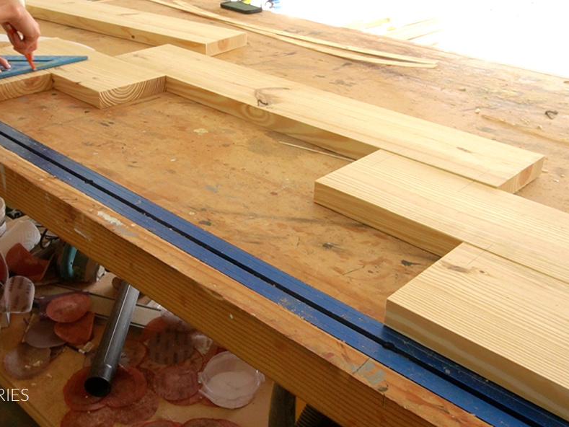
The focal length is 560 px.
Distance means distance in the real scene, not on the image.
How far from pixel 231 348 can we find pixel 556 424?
431 mm

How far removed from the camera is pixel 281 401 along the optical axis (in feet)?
4.19

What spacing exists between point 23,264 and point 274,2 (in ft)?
12.4

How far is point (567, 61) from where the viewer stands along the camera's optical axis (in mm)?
5081

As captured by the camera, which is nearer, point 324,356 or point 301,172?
point 324,356

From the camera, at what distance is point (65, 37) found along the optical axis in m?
1.90

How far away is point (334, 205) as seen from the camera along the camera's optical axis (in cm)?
103

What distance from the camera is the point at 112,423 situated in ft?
5.54

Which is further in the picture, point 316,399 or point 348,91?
point 348,91

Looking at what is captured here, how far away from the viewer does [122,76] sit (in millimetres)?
1452

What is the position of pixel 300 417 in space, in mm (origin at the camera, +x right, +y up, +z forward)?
(34, -439, 1217)

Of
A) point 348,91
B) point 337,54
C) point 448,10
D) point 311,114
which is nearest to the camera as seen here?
point 311,114

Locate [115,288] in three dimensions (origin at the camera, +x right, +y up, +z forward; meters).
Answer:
(-0.67, -0.30, 2.22)

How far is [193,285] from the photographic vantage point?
845mm

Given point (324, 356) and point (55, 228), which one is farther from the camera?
point (55, 228)

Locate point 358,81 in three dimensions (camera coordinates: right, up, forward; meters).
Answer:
(0.22, 0.38, 1.65)

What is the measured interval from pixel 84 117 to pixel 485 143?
3.01 feet

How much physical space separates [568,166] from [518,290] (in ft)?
1.90

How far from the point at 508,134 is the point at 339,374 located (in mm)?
892

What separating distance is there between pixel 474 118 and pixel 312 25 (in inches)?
40.2

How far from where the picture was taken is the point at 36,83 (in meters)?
1.45

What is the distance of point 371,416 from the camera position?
0.70m

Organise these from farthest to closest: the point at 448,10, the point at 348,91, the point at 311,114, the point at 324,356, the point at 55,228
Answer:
the point at 448,10
the point at 348,91
the point at 311,114
the point at 55,228
the point at 324,356
